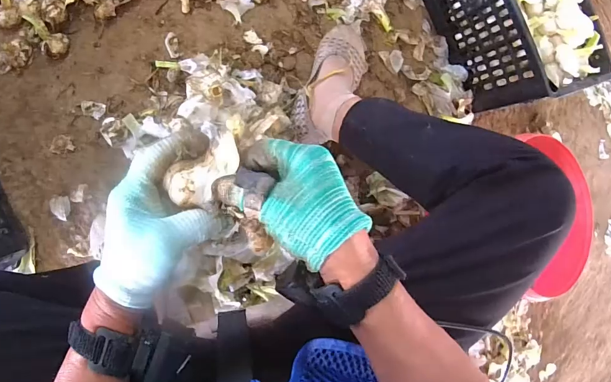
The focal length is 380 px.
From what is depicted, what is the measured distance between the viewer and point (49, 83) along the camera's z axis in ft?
1.68

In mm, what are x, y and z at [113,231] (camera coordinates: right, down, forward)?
(-134, 27, 241)

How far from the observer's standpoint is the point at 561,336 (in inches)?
35.78

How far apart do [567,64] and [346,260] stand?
1.924ft

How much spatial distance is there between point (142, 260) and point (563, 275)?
1.994 feet

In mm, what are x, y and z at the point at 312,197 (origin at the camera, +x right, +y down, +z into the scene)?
(5, 4, 243)

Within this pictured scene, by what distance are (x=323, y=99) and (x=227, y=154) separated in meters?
0.32

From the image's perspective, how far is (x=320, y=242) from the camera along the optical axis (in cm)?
23.9

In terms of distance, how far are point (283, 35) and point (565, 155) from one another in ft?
1.73

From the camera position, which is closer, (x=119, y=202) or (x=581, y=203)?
(x=119, y=202)

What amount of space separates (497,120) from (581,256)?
0.36 metres

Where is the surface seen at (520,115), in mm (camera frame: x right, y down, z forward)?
(522, -188, 806)

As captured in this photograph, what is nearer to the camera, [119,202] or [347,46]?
[119,202]

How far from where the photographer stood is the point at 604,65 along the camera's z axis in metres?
0.58

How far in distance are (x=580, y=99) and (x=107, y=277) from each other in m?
1.21

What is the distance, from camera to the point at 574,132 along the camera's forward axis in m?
0.88

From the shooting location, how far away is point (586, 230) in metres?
0.54

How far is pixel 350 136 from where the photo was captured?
0.52m

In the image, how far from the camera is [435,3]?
27.14 inches

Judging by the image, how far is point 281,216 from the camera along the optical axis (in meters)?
0.24
